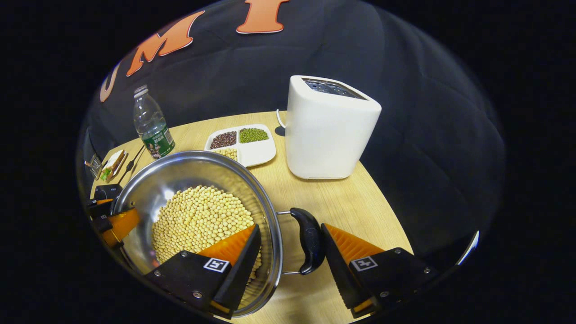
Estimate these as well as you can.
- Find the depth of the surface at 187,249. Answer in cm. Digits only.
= 12.5
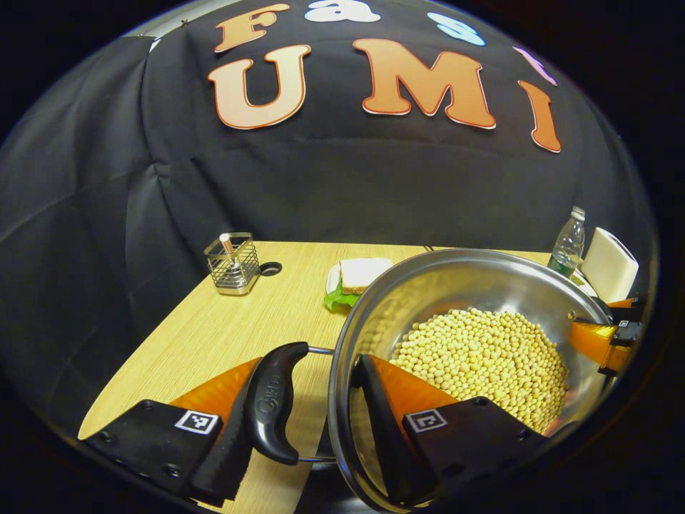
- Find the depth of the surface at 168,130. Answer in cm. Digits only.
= 41.6
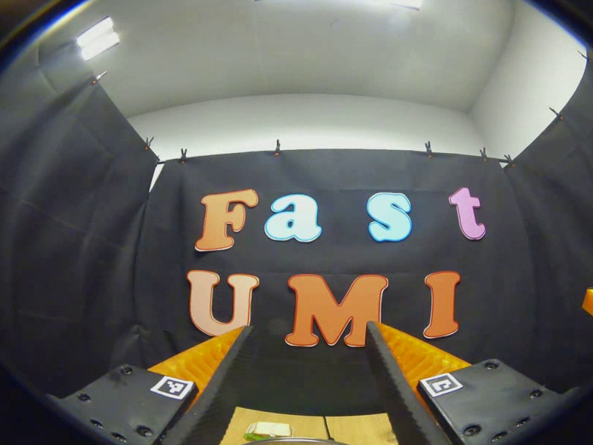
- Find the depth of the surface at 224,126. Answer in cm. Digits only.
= 258.0
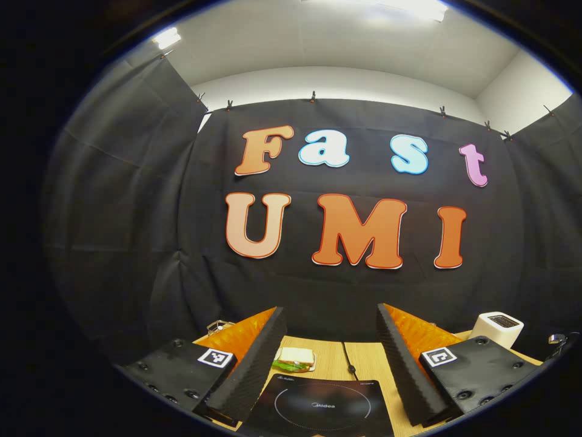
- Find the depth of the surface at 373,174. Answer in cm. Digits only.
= 70.9
